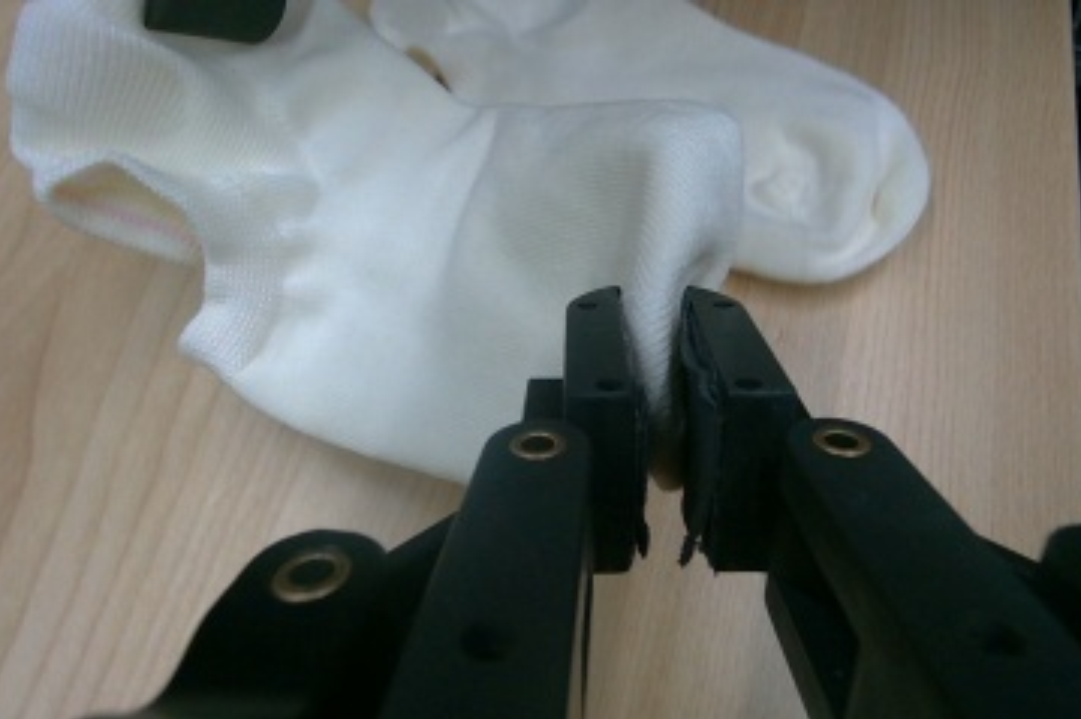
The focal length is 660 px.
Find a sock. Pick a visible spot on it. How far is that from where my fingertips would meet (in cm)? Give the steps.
Where the fingertips would meet: at (664, 373), depth ≈ 11.2 cm
Sock: at (398, 218), depth ≈ 14.1 cm
Ahead = object depth − fingertip depth = 14.1 − 11.2 = 2.9 cm
Right of the fingertips ≈ -5.4 cm
Down from the fingertips ≈ -3.3 cm
Total distance = √(ahead² + right² + down²) = √(2.9² + (-5.4)² + (-3.3)²) = 7.0 cm
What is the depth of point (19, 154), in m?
0.112
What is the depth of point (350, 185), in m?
0.143
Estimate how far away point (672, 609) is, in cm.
13.7
